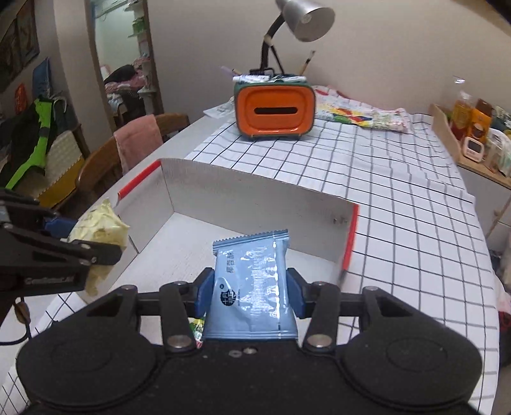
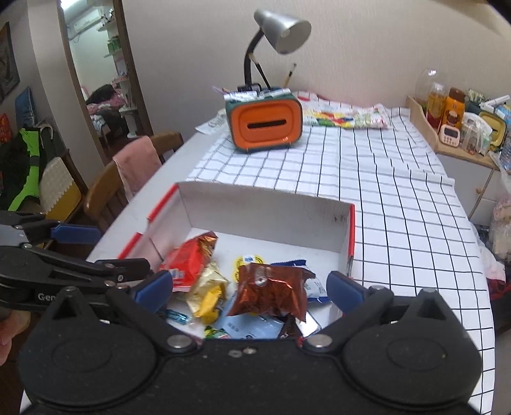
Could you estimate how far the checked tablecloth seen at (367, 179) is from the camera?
That's 51.0 cm.
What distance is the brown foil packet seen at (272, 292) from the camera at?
Somewhere near 24.9 cm.
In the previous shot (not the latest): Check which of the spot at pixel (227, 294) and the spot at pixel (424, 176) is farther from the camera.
Looks like the spot at pixel (424, 176).
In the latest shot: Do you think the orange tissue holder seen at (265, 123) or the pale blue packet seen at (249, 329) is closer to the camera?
Going with the pale blue packet.
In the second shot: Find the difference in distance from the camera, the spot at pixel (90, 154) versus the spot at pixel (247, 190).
The spot at pixel (90, 154) is 141.2 cm farther back.
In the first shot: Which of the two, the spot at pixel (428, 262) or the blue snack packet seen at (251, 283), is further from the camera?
The spot at pixel (428, 262) lies farther out.
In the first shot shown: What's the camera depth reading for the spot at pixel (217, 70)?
It's about 89.6 cm away.
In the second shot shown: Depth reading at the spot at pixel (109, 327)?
I'd estimate 5.5 cm.
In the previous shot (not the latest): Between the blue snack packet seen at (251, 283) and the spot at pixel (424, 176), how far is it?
Around 53.0 cm, point to point.
